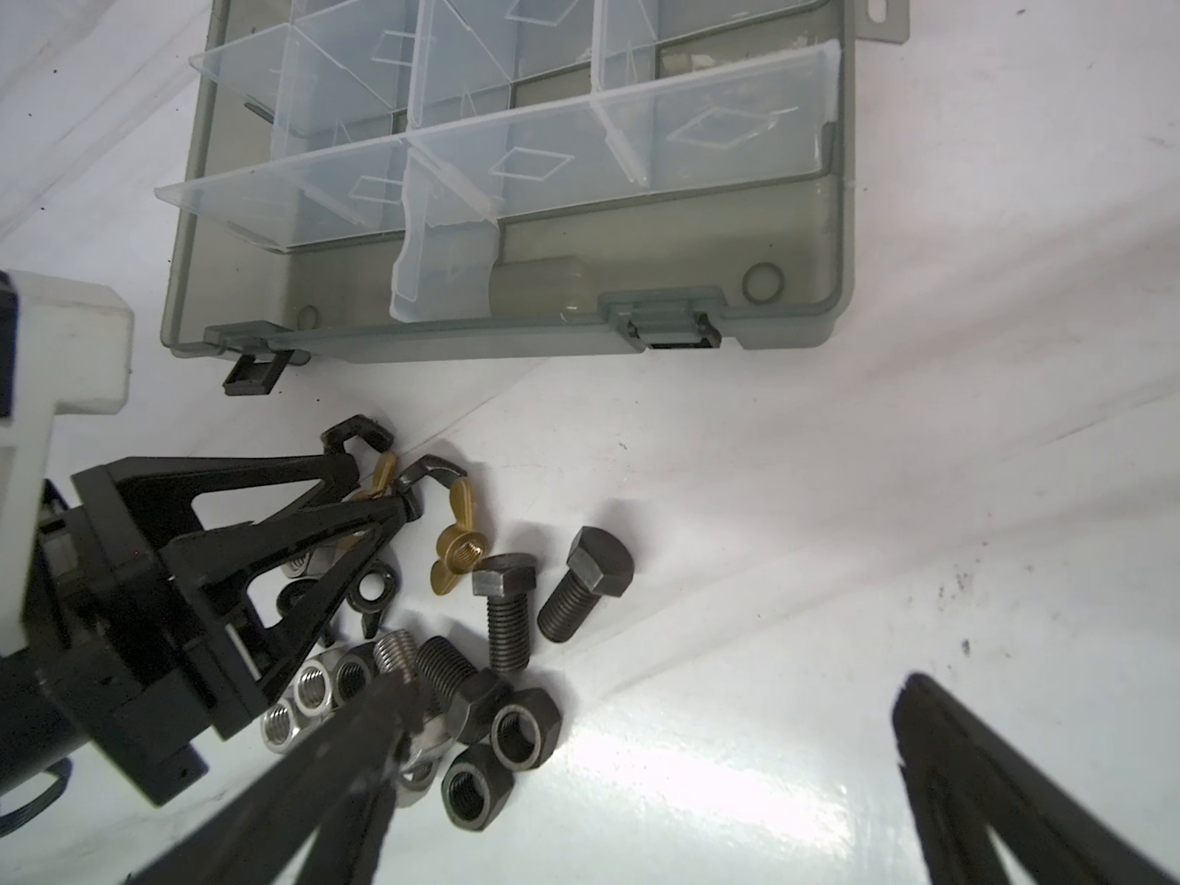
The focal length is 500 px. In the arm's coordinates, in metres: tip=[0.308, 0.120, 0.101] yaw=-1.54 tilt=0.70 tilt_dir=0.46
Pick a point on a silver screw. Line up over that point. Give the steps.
Silver screw: pixel (397, 652)
Spot straight below the gripper: (727, 607)
Offset right in the image ≈ -0.139 m
Offset up in the image ≈ -0.023 m
Image right, in the arm's axes = (cos(yaw), sin(yaw)) = (cos(-1.54), sin(-1.54)) = (0.031, -1.000)
Image up, in the arm's axes = (-sin(yaw), cos(yaw)) = (1.000, 0.031)
Move = offset right · image right + offset up · image up = -0.139 · (0.031, -1.000) + (-0.023) · (1.000, 0.031) = (-0.027, 0.138) m
Goal = tip + move = (0.308, 0.120) + (-0.027, 0.138) = (0.281, 0.258) m
Distance to move = √((-0.027)² + 0.138²) = 0.141 m
Lined up already (within 0.02 m)? 0.141 ≥ 0.02, so no
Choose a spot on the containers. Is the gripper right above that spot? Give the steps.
Containers: pixel (731, 139)
Spot straight below the gripper: (727, 607)
Offset right in the image ≈ 0.013 m
Offset up in the image ≈ 0.149 m
Image right, in the arm's axes = (cos(yaw), sin(yaw)) = (cos(-1.54), sin(-1.54)) = (0.031, -1.000)
Image up, in the arm's axes = (-sin(yaw), cos(yaw)) = (1.000, 0.031)
Move = offset right · image right + offset up · image up = 0.013 · (0.031, -1.000) + 0.149 · (1.000, 0.031) = (0.149, -0.008) m
Goal = tip + move = (0.308, 0.120) + (0.149, -0.008) = (0.457, 0.112) m
Distance to move = √(0.149² + (-0.008)²) = 0.149 m
Lined up (within 0.02 m)? 0.149 ≥ 0.02, so no
